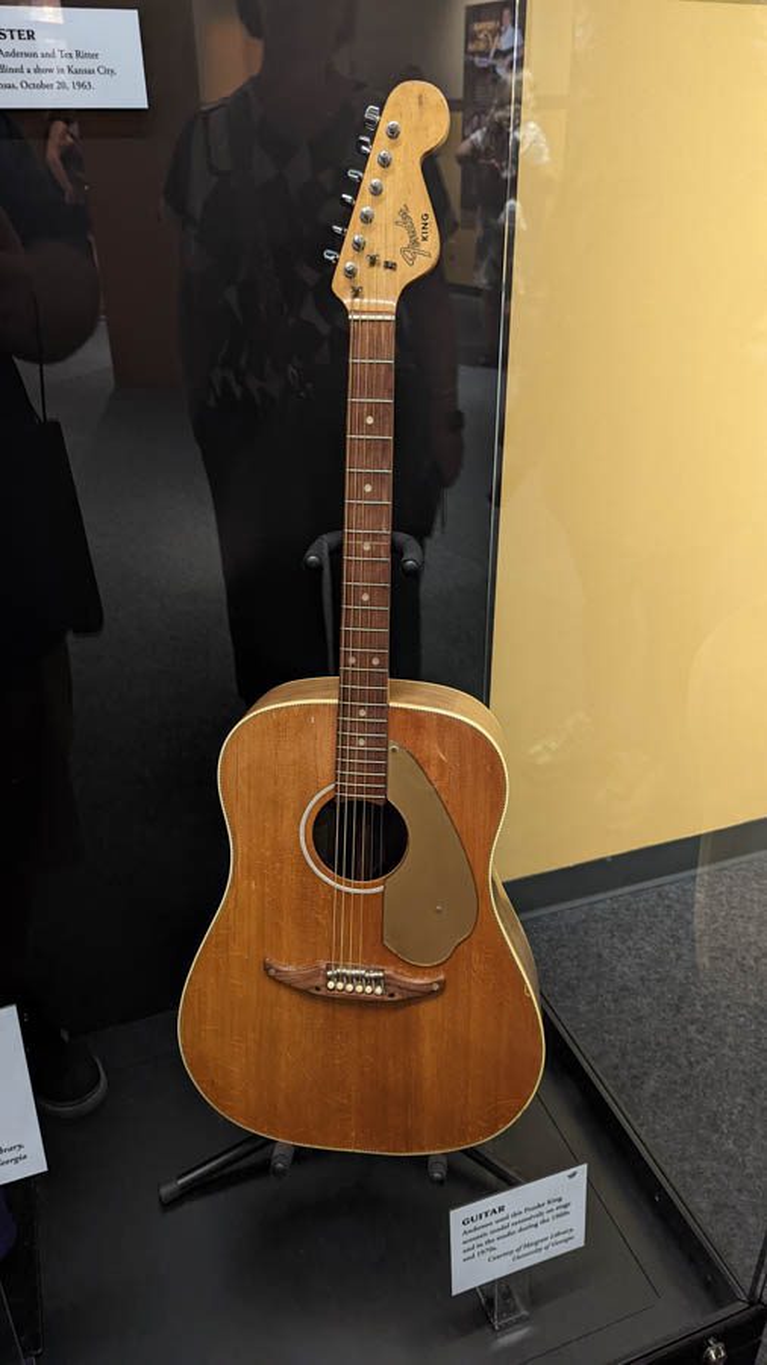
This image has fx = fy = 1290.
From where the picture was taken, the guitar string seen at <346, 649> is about 1.28 m away.
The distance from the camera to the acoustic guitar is 1.30 m.
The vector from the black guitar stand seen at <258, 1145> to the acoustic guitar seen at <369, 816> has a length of 0.44 m.
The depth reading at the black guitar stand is 1.47 m.
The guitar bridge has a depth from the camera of 1.31 m.
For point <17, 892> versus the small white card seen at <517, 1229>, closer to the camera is the small white card seen at <517, 1229>.
